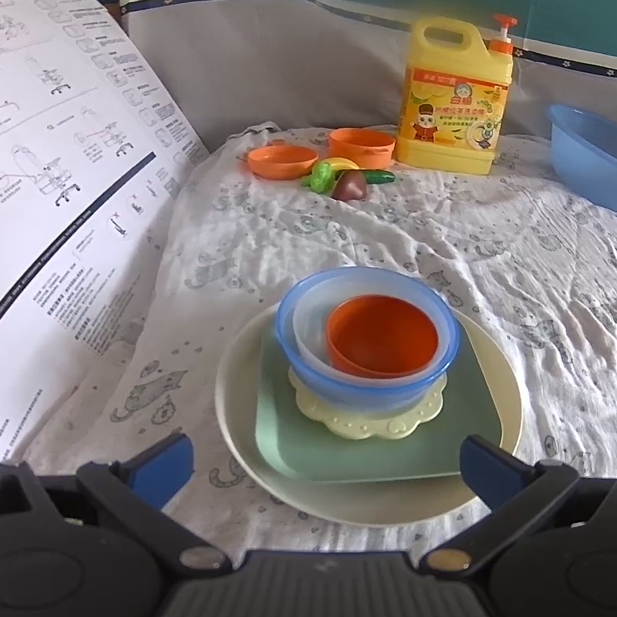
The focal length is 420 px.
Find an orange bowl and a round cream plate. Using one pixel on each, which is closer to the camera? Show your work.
Orange bowl: at (377, 335), depth ~ 25.6 cm
Round cream plate: at (377, 504), depth ~ 19.8 cm
Compare the depths: 19.8 < 25.6
Answer: round cream plate
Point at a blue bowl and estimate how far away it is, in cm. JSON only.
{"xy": [366, 391], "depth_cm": 20.6}
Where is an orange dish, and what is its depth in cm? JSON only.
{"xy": [281, 160], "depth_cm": 52.9}
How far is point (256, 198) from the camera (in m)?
0.460
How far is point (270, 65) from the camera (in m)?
0.604
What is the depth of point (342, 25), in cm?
55.2
